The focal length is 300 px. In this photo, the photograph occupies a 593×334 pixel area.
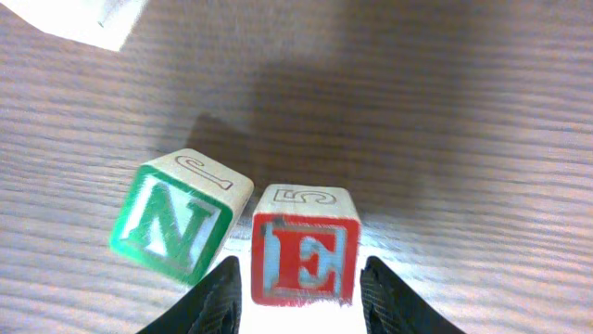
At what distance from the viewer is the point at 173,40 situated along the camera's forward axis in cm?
10.3

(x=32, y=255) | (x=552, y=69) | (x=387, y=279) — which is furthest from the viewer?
(x=32, y=255)

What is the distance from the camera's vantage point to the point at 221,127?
108 mm

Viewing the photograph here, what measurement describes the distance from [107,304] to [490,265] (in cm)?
15.7

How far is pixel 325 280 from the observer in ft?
0.270

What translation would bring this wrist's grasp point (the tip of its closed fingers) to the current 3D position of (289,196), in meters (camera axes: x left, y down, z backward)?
(0.002, -0.024, -0.002)

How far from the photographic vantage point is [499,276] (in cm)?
11.5

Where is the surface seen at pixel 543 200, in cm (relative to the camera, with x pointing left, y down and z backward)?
(-8.9, 1.2, -10.8)

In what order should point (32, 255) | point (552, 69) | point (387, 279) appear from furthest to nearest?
point (32, 255) → point (552, 69) → point (387, 279)

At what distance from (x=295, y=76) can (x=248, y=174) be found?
39 mm

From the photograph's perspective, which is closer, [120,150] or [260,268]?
[260,268]

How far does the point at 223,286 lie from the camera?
0.247 ft

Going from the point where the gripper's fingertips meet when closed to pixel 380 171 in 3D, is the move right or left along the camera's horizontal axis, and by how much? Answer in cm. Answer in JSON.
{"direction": "right", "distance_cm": 3.0}

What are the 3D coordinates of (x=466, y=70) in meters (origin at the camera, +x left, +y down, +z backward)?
(-0.056, -0.032, -0.100)

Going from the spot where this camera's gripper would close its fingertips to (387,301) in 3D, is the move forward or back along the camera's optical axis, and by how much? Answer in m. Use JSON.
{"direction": "back", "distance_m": 0.027}

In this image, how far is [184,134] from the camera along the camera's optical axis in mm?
110

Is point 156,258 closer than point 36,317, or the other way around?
point 156,258

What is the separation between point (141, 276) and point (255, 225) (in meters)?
0.073

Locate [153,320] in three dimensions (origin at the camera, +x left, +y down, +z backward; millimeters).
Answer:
(62, 65, -127)

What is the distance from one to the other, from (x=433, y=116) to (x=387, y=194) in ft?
0.104

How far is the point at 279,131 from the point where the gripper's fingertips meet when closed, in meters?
0.049

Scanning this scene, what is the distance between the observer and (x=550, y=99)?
0.101 m

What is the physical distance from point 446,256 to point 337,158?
5.7 cm

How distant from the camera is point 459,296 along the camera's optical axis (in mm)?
118

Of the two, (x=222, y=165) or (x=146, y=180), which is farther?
(x=222, y=165)

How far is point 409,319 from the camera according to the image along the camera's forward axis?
0.193 feet

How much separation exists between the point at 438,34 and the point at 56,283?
17.7cm
